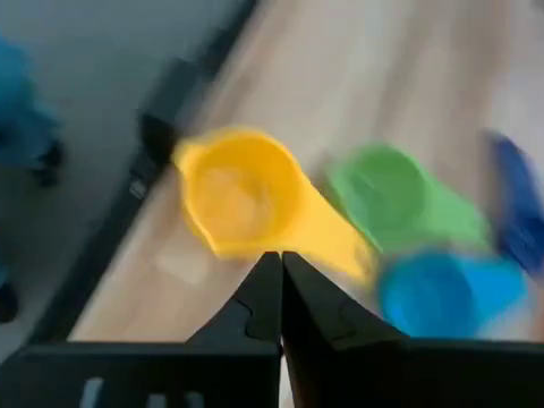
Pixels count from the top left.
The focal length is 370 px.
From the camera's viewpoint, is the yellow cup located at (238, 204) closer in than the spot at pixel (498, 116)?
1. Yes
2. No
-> 1
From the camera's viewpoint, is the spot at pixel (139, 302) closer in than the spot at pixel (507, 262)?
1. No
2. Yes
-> 2
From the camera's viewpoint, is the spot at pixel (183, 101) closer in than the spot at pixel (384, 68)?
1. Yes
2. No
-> 1
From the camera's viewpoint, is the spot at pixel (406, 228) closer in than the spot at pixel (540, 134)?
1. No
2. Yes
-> 2
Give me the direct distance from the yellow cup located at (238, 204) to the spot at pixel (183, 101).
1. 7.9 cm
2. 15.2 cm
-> 1
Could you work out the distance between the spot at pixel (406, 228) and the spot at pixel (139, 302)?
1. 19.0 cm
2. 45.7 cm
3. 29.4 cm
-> 1
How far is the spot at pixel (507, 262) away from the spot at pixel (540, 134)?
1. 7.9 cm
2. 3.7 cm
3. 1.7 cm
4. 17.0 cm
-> 4
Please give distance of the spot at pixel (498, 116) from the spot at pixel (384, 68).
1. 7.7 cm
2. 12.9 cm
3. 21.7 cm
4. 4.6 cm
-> 2
